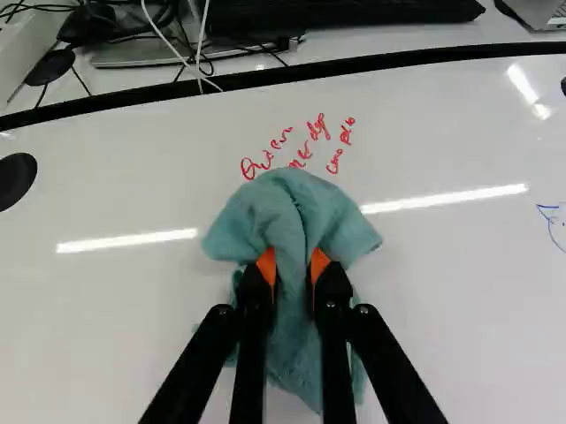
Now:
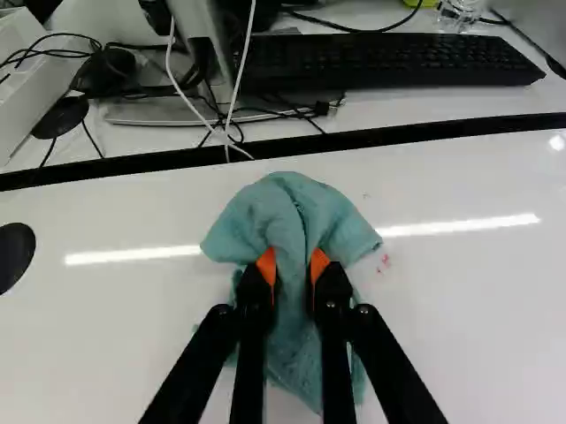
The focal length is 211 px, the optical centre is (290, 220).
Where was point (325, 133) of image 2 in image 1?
[288, 66]
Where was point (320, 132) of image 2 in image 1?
[283, 65]
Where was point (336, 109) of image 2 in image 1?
[297, 44]
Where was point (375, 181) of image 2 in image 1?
[329, 103]
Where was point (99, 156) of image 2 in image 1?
[88, 95]
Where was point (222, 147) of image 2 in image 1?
[195, 80]
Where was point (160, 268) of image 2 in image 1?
[147, 175]
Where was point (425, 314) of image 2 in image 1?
[363, 196]
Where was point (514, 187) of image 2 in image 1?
[448, 103]
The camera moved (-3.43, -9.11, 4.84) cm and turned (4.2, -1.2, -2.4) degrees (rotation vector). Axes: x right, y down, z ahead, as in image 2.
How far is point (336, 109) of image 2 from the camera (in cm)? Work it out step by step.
Same point in image 1: (297, 44)
Lens distortion: small
Without the rotation = (297, 44) rotated by (-4.2, 1.2, 2.4) degrees = (308, 69)
Parallax in y = 69 - 109 = -40 px
Pixels from centre = 69 - 220 = -151 px
Depth = (focal length × move down - pixels from centre × move ahead) / parallax = (211 × (-9.11) - (-151) × 4.84) / (-40) = (-1922.21 - (-730.84)) / (-40) = -1191.37 / (-40) = 29.8 cm
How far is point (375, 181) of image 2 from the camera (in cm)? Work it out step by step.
Same point in image 1: (329, 103)
Lens distortion: small
Without the rotation = (329, 103) rotated by (-4.2, 1.2, 2.4) degrees = (336, 124)
Parallax in y = 124 - 181 = -57 px
Pixels from centre = 124 - 220 = -96 px
Depth = (focal length × move down - pixels from centre × move ahead) / parallax = (211 × (-9.11) - (-96) × 4.84) / (-57) = (-1922.21 - (-464.64)) / (-57) = -1457.57 / (-57) = 25.6 cm
